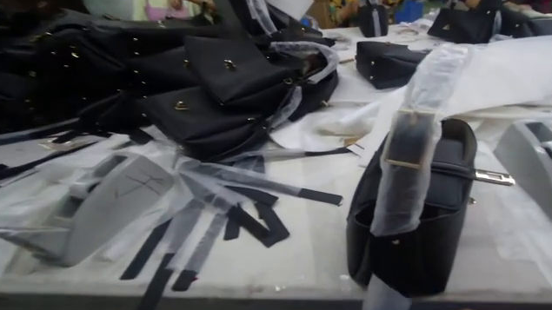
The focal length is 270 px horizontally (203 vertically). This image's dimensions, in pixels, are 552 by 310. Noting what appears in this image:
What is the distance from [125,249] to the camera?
0.506 meters

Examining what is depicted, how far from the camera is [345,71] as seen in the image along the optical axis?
0.829 m

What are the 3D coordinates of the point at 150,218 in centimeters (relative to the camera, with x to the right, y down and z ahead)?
(-19.5, 14.1, 53.9)

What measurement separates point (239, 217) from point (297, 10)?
2.399 ft

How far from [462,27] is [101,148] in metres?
1.259

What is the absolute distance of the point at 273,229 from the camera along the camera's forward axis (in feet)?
1.441

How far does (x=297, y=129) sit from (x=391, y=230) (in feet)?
1.534

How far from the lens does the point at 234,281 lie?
0.386m

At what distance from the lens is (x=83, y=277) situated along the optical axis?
48.3 centimetres

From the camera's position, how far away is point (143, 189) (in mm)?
568

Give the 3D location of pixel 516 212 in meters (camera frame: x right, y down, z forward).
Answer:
(0.340, 0.114, 0.309)

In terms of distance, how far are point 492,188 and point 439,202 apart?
8.69 inches

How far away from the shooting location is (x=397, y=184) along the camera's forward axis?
0.557 ft

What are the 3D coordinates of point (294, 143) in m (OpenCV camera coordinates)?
(0.042, -0.033, 0.605)

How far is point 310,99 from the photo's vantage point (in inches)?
25.95

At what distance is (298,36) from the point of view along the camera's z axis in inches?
41.96
